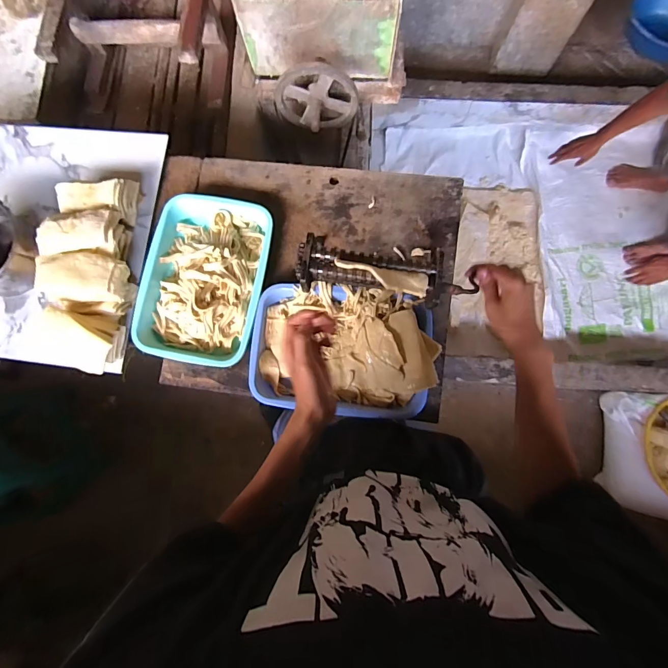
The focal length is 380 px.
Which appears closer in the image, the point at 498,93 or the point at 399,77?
the point at 399,77

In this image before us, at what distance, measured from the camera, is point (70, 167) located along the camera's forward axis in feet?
2.61

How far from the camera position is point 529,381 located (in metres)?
0.49

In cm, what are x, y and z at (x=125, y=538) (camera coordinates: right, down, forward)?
(-85.5, 83.8, 154.5)

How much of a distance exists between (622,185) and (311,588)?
6.310 ft

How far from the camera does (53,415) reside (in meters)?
1.59

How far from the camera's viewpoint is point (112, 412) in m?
1.60

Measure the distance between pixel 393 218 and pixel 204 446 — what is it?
1208mm

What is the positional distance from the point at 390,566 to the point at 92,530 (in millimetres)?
1923

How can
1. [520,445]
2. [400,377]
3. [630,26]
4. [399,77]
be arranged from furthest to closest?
[630,26], [399,77], [400,377], [520,445]

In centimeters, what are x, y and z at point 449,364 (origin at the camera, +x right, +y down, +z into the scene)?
(41.5, 11.0, 135.0)

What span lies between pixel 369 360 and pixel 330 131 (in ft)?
2.65

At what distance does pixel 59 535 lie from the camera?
1.64m

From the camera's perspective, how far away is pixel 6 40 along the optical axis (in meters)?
1.12

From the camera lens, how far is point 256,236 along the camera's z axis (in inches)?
28.87

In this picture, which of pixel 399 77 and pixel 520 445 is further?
pixel 399 77

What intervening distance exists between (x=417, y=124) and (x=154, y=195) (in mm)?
1261

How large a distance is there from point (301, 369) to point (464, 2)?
1846 mm

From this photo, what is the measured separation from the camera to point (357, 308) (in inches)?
26.35

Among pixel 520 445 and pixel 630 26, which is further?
pixel 630 26

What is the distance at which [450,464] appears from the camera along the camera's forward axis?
1.843 feet

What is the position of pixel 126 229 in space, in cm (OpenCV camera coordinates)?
(-40.7, -20.5, 73.7)

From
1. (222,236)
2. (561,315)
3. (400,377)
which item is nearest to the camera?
(400,377)
